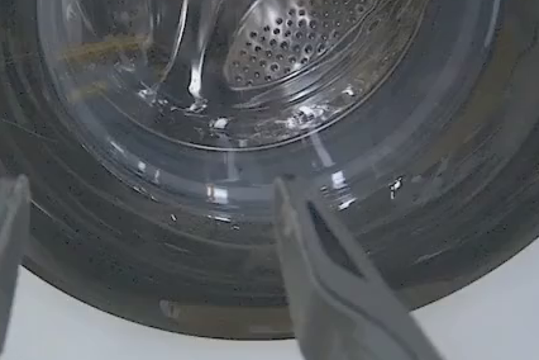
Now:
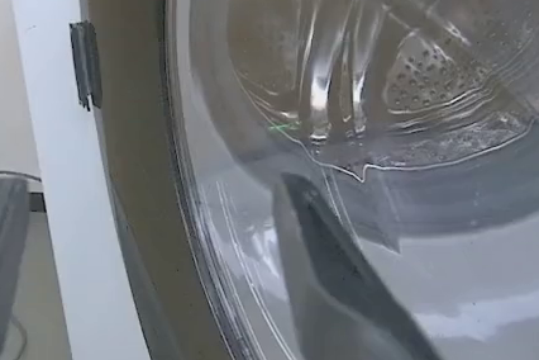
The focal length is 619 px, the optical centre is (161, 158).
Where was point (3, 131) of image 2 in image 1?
out of view
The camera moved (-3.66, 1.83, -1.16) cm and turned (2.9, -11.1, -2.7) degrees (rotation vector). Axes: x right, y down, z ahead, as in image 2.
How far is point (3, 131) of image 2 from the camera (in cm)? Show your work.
Same point in image 1: out of view, so can't triangulate
Depth by eye ≈ 113.0 cm
